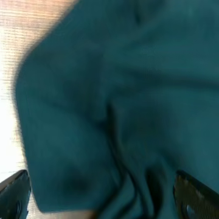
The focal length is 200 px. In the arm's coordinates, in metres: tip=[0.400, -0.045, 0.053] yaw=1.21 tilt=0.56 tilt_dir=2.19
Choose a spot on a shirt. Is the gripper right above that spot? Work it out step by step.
Shirt: pixel (183, 85)
Going straight down, the gripper lands at: (75, 152)
Offset right in the image ≈ 0.099 m
Offset up in the image ≈ 0.058 m
Image right, in the arm's axes = (cos(yaw), sin(yaw)) = (cos(1.21), sin(1.21)) = (0.353, 0.936)
Image up, in the arm's axes = (-sin(yaw), cos(yaw)) = (-0.936, 0.353)
Move = offset right × image right + offset up × image up = 0.099 × (0.353, 0.936) + 0.058 × (-0.936, 0.353) = (-0.019, 0.113) m
New position = tip + move = (0.400, -0.045) + (-0.019, 0.113) = (0.381, 0.068) m
Distance to move = √((-0.019)² + 0.113²) = 0.115 m
Lined up (within 0.02 m)? 0.115 ≥ 0.02, so no
